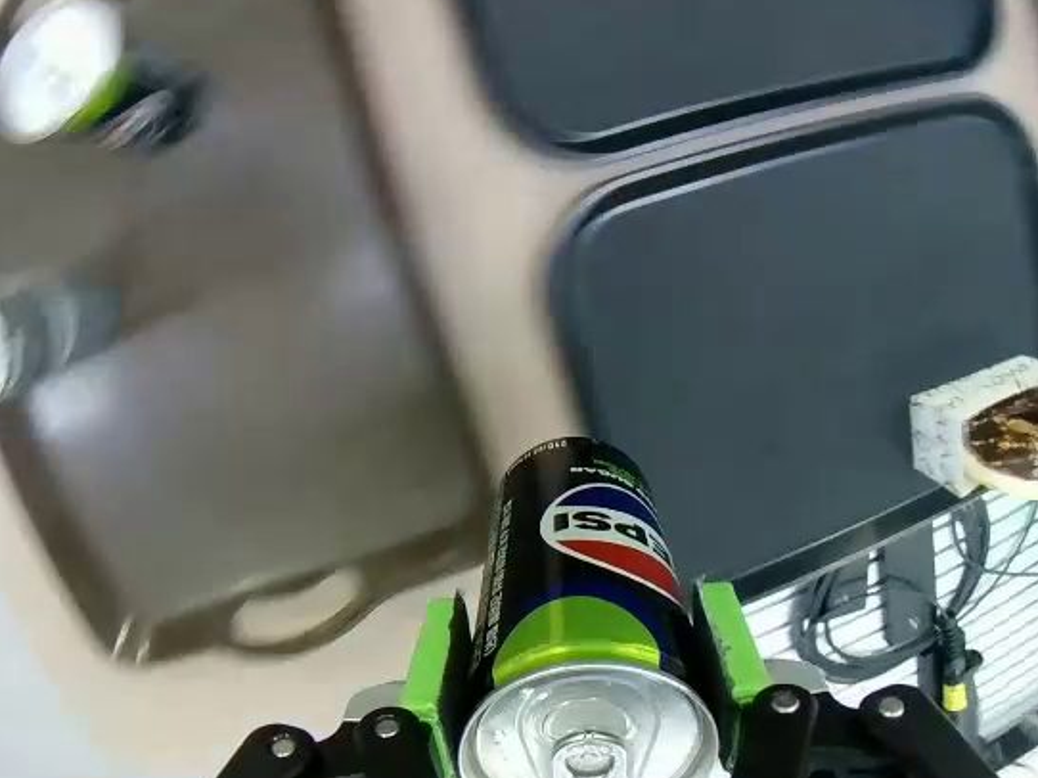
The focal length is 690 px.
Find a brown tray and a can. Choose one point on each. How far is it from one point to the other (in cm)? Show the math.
Brown tray: pixel (267, 437), depth ≈ 36.1 cm
Can: pixel (590, 734), depth ≈ 11.1 cm
Gap across the image ≈ 16.8 cm
Depth gap = 36.1 - 11.1 = 25.0 cm
Straight-line distance = √(gap across the image² + depth gap²) = √(16.8² + 25.0²) = 30.1 cm
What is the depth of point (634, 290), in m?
0.36
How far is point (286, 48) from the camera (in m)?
0.30
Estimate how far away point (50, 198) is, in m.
0.30
